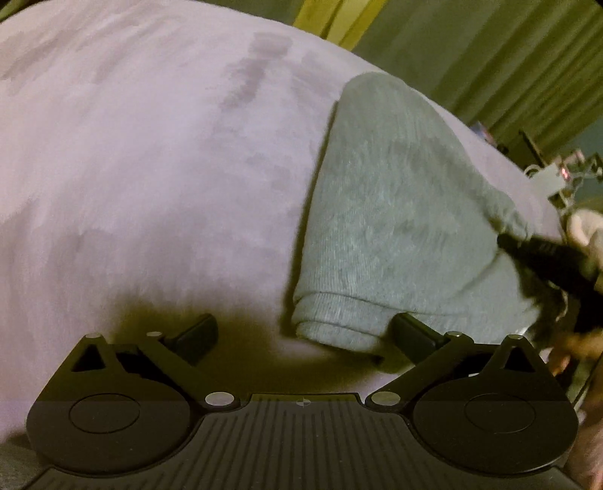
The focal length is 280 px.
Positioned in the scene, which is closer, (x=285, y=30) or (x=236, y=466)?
(x=236, y=466)

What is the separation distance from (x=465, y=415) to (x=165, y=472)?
0.222 feet

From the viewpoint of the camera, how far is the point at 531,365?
64 mm

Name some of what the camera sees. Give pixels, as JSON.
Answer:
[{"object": "pale pink sheet", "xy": [132, 170]}]

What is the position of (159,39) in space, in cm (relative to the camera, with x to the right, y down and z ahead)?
(-19.2, -28.5, 25.4)

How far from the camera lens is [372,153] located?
0.689 ft

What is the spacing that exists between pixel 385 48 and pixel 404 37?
0.106m

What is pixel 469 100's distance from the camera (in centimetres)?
113.3

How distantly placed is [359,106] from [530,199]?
670mm

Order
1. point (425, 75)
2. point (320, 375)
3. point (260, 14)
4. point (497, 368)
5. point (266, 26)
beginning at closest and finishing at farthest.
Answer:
point (497, 368), point (320, 375), point (266, 26), point (260, 14), point (425, 75)

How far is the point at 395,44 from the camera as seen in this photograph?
0.968 metres

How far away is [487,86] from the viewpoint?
1036mm

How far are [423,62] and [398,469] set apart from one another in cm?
146.8

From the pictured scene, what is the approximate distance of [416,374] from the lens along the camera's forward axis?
73mm

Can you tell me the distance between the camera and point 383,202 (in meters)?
0.196

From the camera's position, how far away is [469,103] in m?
1.153

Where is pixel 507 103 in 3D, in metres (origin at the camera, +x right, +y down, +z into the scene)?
(1.113, -0.827, 1.083)

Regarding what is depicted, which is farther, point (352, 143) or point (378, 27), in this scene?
point (378, 27)
